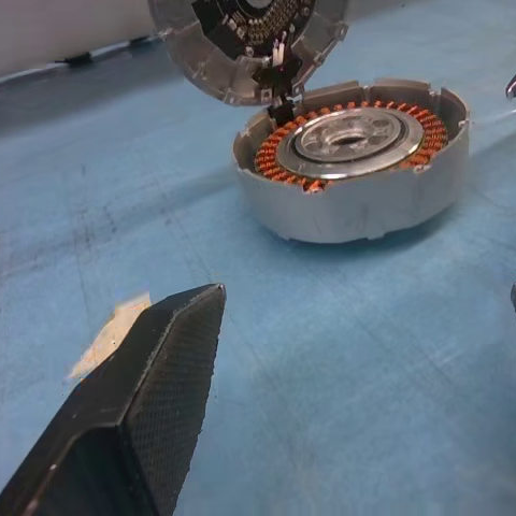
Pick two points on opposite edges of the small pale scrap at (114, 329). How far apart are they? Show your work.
True size ≈ 3.7 cm
Edge pixels: (76, 379), (143, 293)
Size in pixels = √((143 − 76)² + (379 − 293)²) = 109 px
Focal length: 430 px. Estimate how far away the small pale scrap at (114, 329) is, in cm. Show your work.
Distance = focal length × true size / size in pixels = 430 × 3.7 / 109 = 14.6 cm
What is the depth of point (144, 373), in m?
0.065
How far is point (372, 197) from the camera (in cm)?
14.2
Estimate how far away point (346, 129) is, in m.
0.181
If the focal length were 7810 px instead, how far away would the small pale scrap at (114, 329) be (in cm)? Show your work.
Distance = focal length × true size / size in pixels = 7810 × 3.7 / 109 = 265.1 cm
